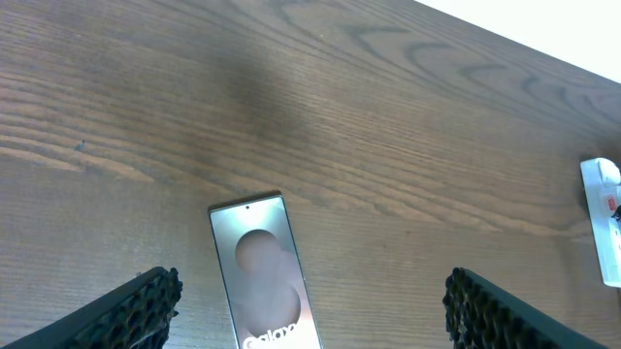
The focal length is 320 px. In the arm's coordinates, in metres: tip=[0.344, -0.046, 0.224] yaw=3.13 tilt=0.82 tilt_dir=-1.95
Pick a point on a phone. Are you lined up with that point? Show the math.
Phone: pixel (275, 324)
Spot straight below the gripper: (225, 275)
Error right in the picture ≈ 0.050 m
Error up in the picture ≈ -0.043 m
Picture right, in the arm's axes = (cos(yaw), sin(yaw)) = (cos(3.13), sin(3.13)) = (-1.000, 0.012)
Picture up, in the arm's axes = (-sin(yaw), cos(yaw)) = (-0.012, -1.000)
Move = error right × picture right + error up × picture up = 0.050 × (-1.000, 0.012) + (-0.043) × (-0.012, -1.000) = (-0.049, 0.044) m
New position = tip + move = (0.344, -0.046) + (-0.049, 0.044) = (0.295, -0.002) m
Length of the move = √((-0.049)² + 0.044²) = 0.066 m
Lined up (within 0.02 m)? 0.066 ≥ 0.02, so no
